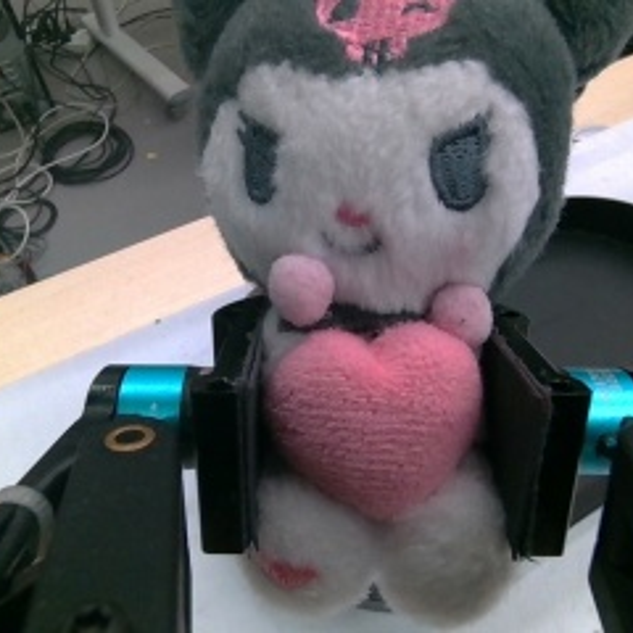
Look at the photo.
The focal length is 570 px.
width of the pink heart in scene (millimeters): 26
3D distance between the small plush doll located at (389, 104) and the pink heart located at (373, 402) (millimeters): 34
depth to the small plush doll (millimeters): 60
